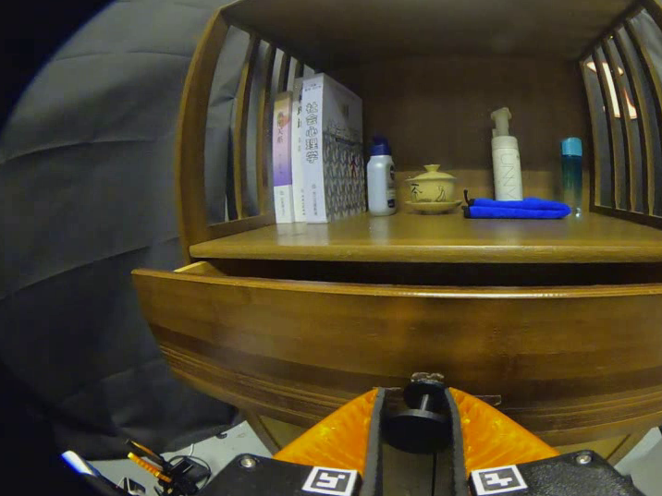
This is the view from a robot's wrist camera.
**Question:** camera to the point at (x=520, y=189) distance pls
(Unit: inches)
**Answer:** 15.6 in

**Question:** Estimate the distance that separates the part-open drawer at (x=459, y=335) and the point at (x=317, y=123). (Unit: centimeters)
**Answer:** 37.0 cm

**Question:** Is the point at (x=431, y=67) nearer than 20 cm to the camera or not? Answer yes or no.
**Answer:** no

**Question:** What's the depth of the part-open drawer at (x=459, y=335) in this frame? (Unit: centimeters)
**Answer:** 13.2 cm

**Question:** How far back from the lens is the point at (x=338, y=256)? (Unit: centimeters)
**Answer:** 24.2 cm

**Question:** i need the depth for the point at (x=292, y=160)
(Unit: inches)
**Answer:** 17.4 in

